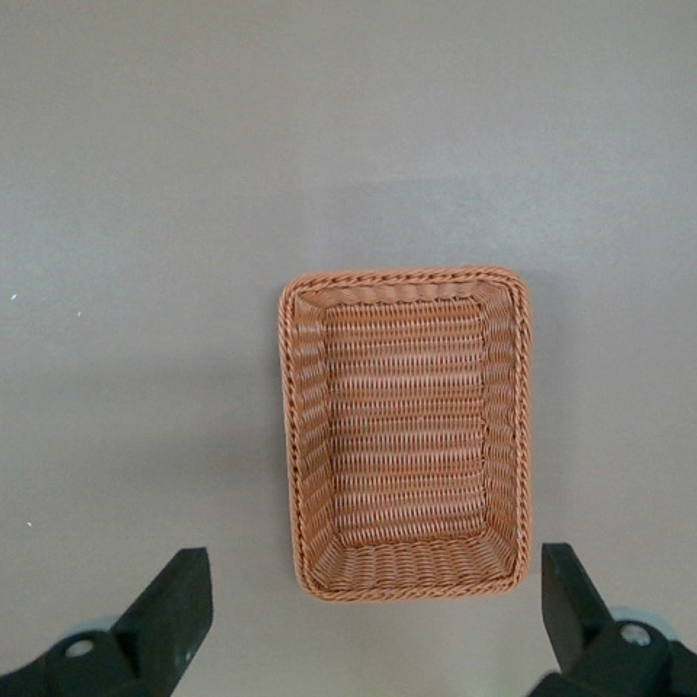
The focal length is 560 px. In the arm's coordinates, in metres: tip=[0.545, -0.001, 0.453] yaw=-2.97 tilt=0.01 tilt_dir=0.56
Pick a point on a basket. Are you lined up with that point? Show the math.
Basket: pixel (405, 363)
Spot straight below the gripper: (402, 357)
Offset right in the picture ≈ 0.003 m
Offset up in the picture ≈ -0.006 m
Picture right, in the arm's axes = (cos(yaw), sin(yaw)) = (cos(-2.97), sin(-2.97)) = (-0.985, -0.171)
Picture up, in the arm's axes = (-sin(yaw), cos(yaw)) = (0.171, -0.985)
Move = offset right × picture right + offset up × picture up = 0.003 × (-0.985, -0.171) + (-0.006) × (0.171, -0.985) = (-0.004, 0.005) m
Target = tip + move = (0.545, -0.001) + (-0.004, 0.005) = (0.541, 0.004) m
Length of the move = √((-0.004)² + 0.005²) = 0.006 m
Lined up (within 0.02 m)? 0.006 < 0.02, so yes
